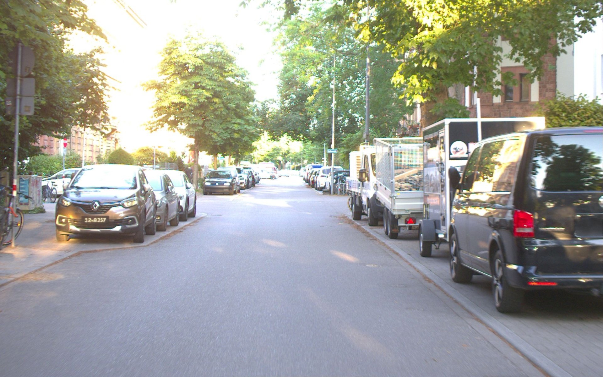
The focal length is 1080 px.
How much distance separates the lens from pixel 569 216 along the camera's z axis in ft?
34.9

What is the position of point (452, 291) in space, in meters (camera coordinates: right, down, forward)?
(1.97, 1.35, 13.80)

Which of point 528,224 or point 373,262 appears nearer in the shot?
point 528,224

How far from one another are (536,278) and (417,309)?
5.90 feet

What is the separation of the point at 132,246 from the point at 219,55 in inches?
1711

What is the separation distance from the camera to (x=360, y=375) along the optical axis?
8.07 metres

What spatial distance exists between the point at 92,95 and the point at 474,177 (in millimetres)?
16521

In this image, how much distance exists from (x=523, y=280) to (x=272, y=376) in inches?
147

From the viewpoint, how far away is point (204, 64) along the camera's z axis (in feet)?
209

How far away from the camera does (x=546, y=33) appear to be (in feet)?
83.9

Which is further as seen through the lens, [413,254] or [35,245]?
[35,245]

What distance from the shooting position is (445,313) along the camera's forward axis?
460 inches

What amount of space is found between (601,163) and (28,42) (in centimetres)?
1219

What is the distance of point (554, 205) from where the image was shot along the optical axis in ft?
35.1

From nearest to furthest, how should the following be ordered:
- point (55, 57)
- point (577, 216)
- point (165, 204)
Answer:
point (577, 216) < point (55, 57) < point (165, 204)

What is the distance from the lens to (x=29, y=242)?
829 inches

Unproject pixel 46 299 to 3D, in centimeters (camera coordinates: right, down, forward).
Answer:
(-301, 136, 1284)

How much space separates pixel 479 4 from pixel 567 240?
20.5 meters

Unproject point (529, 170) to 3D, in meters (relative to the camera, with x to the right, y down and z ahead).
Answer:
(2.29, -0.14, 10.69)

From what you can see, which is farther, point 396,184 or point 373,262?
point 396,184

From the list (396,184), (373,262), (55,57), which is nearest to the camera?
(373,262)

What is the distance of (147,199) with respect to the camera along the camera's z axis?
70.5 ft

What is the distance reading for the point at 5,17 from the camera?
56.5ft
